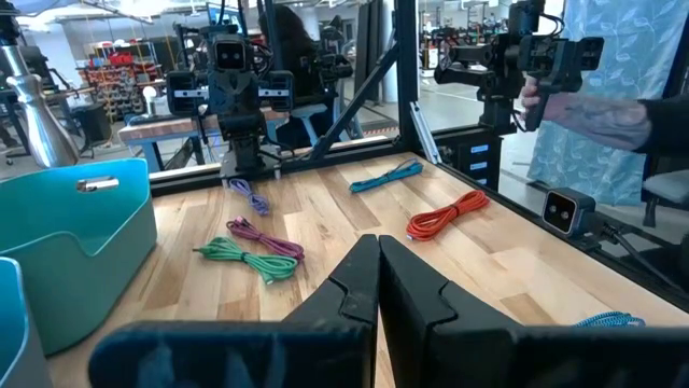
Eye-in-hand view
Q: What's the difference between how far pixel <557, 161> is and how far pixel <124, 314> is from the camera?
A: 233.8 centimeters
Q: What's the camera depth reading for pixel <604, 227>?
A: 37.9 centimeters
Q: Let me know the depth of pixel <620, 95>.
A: 220.3 centimeters
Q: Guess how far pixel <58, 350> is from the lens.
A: 33.1 centimeters
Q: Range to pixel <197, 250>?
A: 47.6 centimeters
